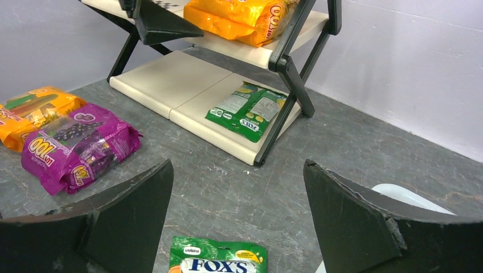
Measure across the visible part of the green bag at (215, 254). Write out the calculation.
Real size: about 13.4 cm
Opposite edges: (170, 254), (266, 254)
Size in pixels = 266 - 170 = 96 px
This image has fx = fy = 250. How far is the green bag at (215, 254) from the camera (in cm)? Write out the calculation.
Distance from the camera = focal length * real size / size in pixels = 250 * 13.4 / 96 = 34.9 cm
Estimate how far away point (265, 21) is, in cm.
32.3
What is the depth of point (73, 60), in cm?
67.7
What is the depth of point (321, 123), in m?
0.598
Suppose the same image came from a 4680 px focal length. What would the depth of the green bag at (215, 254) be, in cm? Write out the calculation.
Distance from the camera = focal length * real size / size in pixels = 4680 * 13.4 / 96 = 653.2 cm
